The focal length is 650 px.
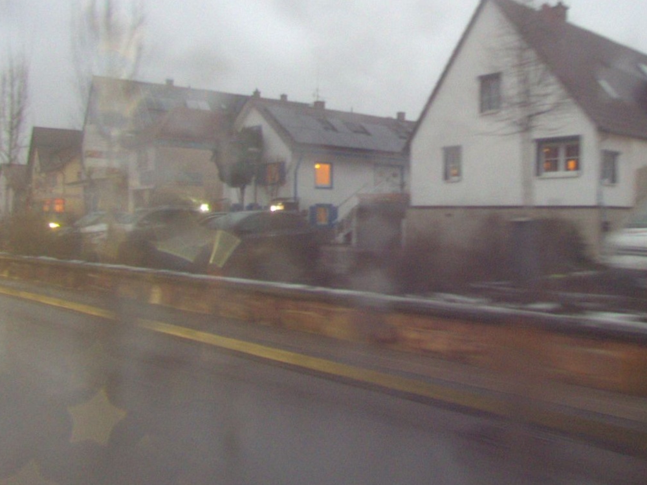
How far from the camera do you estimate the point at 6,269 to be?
589 inches

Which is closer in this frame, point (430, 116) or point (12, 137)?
point (12, 137)

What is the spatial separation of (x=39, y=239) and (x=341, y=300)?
10.9 meters

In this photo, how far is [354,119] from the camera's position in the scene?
40.8 m

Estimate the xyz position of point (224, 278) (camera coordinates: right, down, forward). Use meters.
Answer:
(-1.28, 0.46, 8.89)

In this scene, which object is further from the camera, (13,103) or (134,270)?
(13,103)

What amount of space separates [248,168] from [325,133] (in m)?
4.69

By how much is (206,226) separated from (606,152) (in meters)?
14.2

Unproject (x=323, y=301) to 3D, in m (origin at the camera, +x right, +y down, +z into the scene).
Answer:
(0.02, 0.62, 7.13)

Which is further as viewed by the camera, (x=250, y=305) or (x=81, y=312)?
(x=81, y=312)

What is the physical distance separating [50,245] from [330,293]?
9.41m

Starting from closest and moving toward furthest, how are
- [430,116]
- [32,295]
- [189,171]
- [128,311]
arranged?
[128,311] → [32,295] → [430,116] → [189,171]

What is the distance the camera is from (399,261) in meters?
7.72

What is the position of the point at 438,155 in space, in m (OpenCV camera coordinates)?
(4.49, -3.29, 24.68)

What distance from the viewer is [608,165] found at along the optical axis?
66.5ft

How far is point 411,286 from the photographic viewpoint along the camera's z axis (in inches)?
297

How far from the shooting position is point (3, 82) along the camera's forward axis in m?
17.9

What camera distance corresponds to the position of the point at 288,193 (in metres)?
34.7

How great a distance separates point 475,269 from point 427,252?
3.69ft

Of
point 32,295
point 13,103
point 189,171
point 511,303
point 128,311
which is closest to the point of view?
point 511,303

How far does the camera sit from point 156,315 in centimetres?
938

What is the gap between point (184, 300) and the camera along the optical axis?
30.9 feet

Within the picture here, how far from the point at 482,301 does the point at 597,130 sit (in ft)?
50.1
